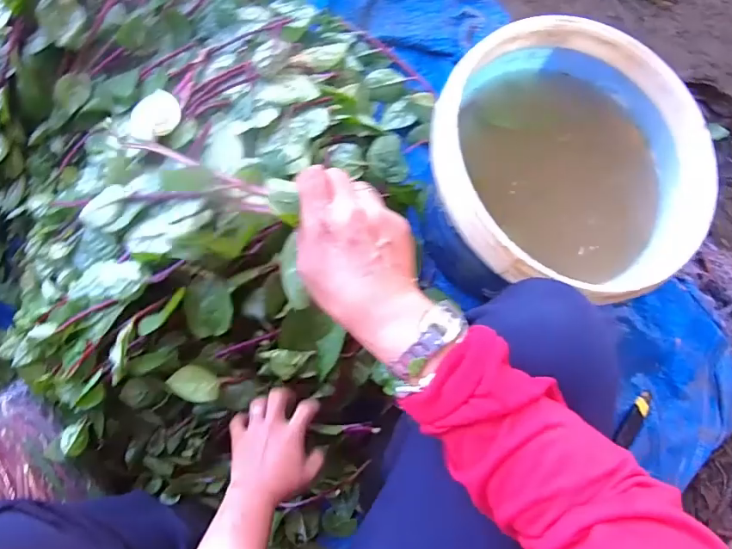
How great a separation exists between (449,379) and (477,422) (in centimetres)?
3.3

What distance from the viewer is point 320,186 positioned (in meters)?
0.36

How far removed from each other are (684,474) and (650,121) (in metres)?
0.55

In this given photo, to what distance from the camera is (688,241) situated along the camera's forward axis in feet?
1.54

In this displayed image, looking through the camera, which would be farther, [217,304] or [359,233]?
[217,304]

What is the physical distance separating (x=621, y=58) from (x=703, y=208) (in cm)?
19.1

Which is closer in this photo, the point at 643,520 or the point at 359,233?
the point at 643,520

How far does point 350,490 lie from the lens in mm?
676

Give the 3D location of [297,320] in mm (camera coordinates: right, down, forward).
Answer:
(-74, 50, 572)

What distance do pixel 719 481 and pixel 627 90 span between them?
669 mm

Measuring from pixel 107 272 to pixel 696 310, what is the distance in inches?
34.99

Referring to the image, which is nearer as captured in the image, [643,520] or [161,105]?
[643,520]

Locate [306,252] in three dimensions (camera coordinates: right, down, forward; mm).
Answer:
(-40, -14, 356)

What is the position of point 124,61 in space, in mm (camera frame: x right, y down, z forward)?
(-347, -302, 656)

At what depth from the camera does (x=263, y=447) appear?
0.52m

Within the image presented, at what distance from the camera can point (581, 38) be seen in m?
0.51

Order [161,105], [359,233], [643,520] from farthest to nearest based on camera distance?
1. [161,105]
2. [359,233]
3. [643,520]

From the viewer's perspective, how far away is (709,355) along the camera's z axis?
75.6 cm

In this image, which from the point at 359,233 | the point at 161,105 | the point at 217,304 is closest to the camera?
the point at 359,233

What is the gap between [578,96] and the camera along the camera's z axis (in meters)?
0.59

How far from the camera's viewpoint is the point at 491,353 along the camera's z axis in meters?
0.33

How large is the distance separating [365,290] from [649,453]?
629 millimetres

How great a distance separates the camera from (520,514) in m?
0.31
